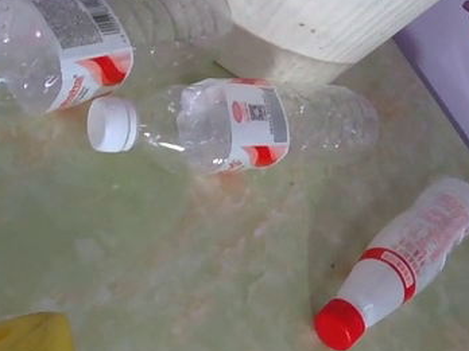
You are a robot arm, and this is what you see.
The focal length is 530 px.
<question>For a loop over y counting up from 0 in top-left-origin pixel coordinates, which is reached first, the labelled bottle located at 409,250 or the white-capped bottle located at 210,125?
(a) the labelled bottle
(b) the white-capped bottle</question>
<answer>b</answer>
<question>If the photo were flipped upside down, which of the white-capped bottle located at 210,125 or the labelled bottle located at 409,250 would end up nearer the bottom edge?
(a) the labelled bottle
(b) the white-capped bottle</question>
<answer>b</answer>
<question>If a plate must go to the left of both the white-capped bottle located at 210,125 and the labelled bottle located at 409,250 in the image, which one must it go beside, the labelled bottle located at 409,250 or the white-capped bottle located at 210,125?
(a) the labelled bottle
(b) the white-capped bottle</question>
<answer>b</answer>
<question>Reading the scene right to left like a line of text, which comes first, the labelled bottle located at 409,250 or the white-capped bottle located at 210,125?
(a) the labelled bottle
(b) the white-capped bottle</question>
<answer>a</answer>
